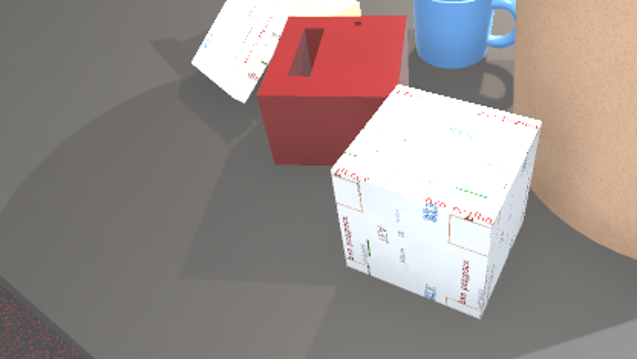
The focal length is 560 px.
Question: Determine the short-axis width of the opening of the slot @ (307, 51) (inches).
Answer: 0.6 inches.

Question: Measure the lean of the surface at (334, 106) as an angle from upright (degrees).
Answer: 0 deg.

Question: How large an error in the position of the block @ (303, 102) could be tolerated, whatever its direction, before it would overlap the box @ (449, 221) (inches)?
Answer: 0.6 inches.

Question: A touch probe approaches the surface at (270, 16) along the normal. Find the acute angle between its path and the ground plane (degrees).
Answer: 50 deg.

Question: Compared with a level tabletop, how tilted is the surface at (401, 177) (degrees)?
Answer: 0 deg.

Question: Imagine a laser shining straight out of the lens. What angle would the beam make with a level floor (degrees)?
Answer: 45 deg.

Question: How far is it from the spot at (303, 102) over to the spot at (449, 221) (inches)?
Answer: 6.0 inches.

